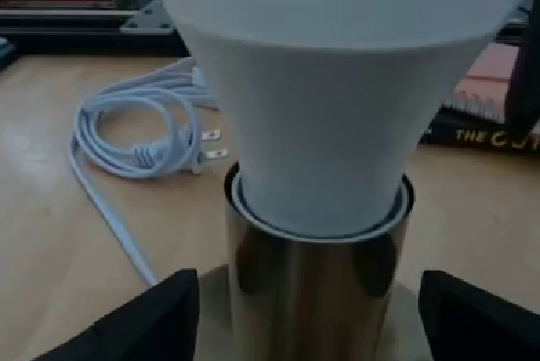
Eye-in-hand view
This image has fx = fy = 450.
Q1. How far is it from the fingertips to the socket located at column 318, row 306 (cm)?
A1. approx. 1.1 cm

